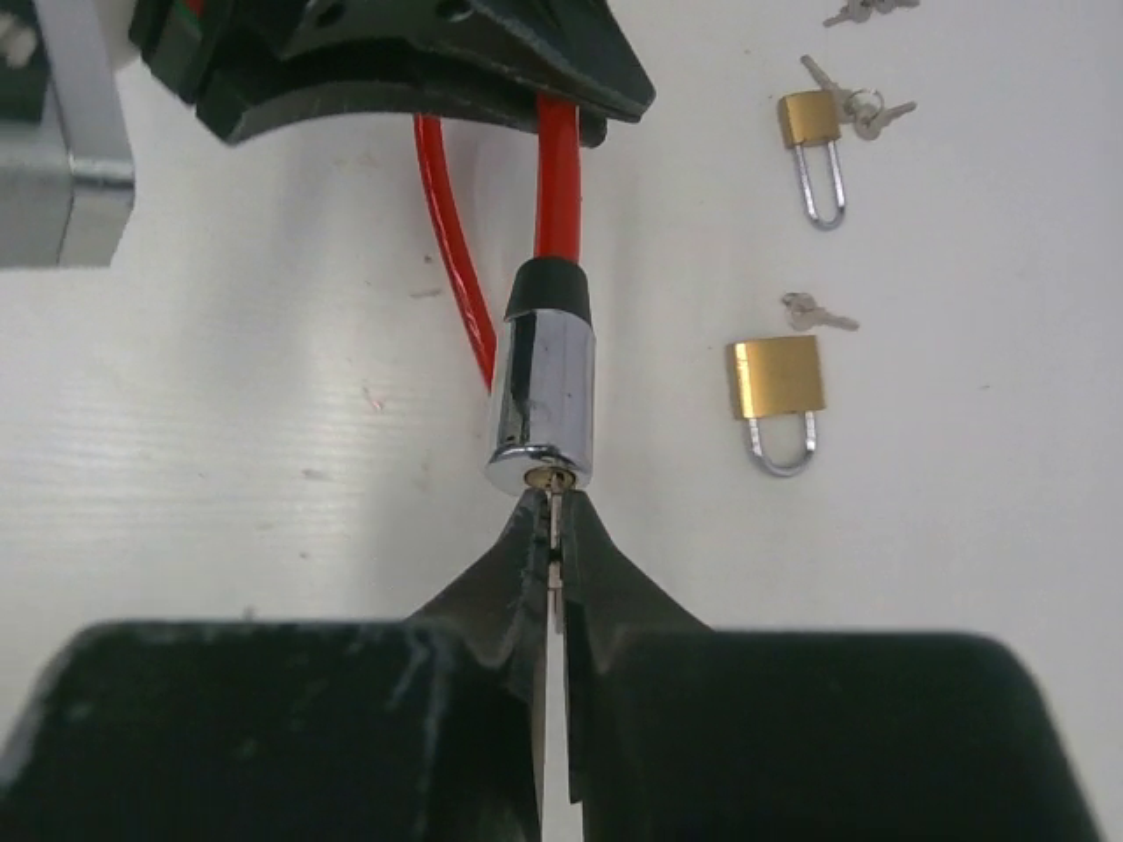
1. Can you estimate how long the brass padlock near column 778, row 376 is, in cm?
7 cm
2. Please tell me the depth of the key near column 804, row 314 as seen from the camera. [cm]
37 cm
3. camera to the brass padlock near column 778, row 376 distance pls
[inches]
14 in
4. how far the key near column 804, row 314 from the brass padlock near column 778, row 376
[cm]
5 cm
